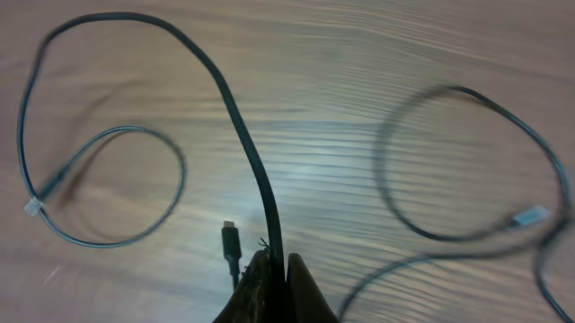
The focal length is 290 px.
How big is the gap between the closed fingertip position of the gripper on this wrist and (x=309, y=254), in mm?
193

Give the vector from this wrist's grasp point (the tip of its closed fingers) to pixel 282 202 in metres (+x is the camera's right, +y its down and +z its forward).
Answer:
(-0.002, 0.007, 0.193)

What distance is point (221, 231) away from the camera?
0.284 meters

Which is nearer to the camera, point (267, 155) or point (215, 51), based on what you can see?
point (267, 155)

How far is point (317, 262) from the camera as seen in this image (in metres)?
0.277

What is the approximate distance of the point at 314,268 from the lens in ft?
0.906

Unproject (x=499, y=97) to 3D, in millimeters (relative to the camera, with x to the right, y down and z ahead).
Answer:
(226, -66, 303)

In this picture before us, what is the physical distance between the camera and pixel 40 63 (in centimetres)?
31.9

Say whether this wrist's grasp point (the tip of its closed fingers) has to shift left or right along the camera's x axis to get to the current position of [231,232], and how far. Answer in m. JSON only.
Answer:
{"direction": "left", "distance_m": 0.052}

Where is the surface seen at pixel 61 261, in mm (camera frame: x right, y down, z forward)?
(-218, 99, 281)

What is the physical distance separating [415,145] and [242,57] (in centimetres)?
20.5

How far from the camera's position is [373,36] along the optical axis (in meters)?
0.318

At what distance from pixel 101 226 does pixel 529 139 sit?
1.442ft

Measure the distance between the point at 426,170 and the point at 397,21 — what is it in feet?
0.550

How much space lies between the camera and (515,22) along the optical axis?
318 millimetres

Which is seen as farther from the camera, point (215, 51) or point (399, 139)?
point (215, 51)

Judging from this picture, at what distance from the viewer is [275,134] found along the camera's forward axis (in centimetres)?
30.0

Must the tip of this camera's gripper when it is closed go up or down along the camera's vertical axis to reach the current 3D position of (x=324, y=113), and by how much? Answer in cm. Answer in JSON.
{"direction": "up", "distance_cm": 8.3}

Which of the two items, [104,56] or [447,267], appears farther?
[104,56]

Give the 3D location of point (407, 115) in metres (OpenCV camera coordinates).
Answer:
(0.127, -0.046, 0.301)

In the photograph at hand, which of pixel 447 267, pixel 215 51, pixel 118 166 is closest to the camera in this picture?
pixel 447 267

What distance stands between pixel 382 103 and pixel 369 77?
1.24 inches

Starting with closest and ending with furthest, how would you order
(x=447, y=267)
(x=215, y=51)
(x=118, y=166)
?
(x=447, y=267)
(x=118, y=166)
(x=215, y=51)

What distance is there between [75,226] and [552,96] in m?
0.506

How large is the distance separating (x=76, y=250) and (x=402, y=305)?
31.7 cm

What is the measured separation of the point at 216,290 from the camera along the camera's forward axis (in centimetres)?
27.4

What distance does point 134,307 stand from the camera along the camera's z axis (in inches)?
10.73
